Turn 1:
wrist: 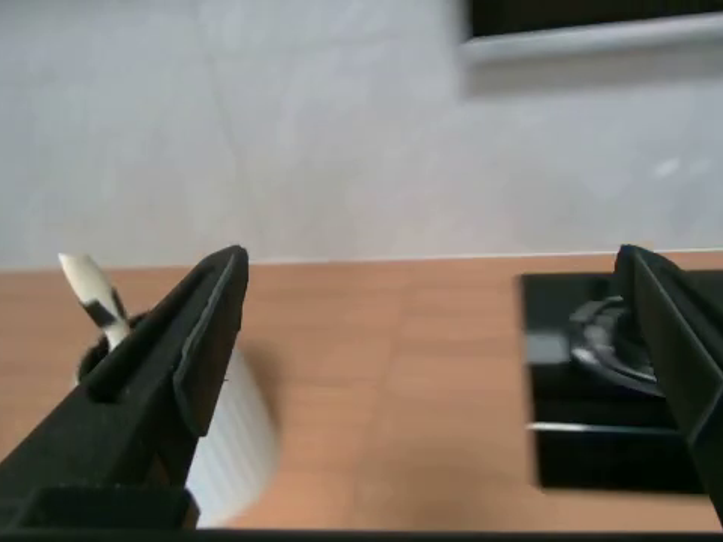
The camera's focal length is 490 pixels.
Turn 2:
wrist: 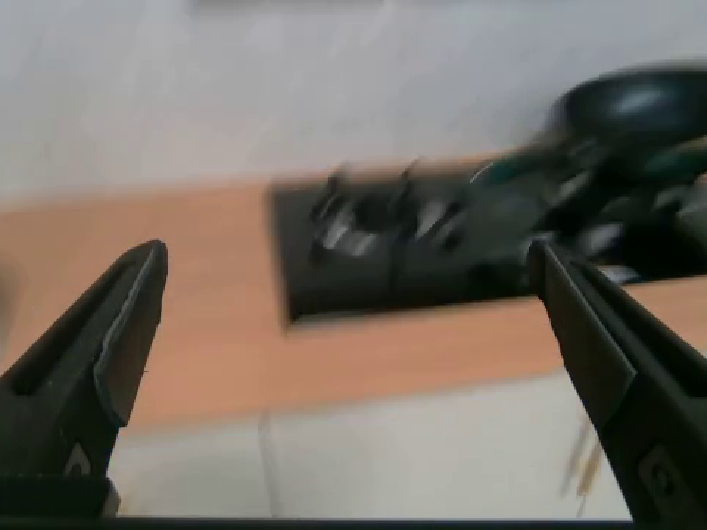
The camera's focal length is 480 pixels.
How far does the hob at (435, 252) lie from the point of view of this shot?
67 centimetres.
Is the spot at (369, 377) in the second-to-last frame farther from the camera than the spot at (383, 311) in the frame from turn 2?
Yes.
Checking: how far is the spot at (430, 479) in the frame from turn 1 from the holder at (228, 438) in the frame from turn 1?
22 centimetres.
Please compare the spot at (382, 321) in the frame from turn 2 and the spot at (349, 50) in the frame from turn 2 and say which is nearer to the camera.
The spot at (382, 321) in the frame from turn 2.
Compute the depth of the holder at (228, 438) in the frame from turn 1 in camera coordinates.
50 centimetres.
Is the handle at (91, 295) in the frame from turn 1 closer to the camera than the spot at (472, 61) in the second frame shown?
Yes.
